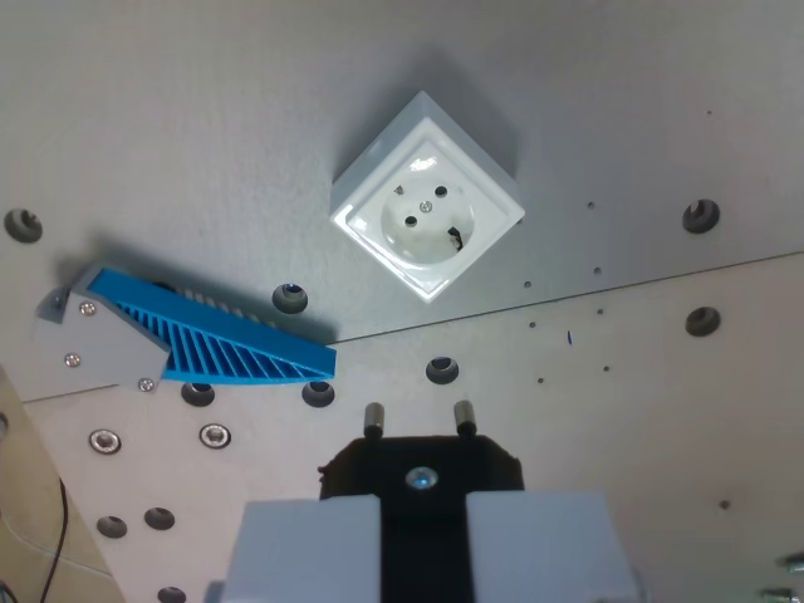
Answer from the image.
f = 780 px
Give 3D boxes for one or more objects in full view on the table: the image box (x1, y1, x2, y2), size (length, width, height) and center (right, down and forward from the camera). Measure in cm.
white power socket: [330, 92, 524, 302]; [6.1, 6.1, 4.9]; [1.0, -4.9, 34.3] cm
blue ribbed plastic finger: [89, 269, 335, 384]; [11.7, 3.3, 3.5]; [-9.3, 1.9, 38.5] cm

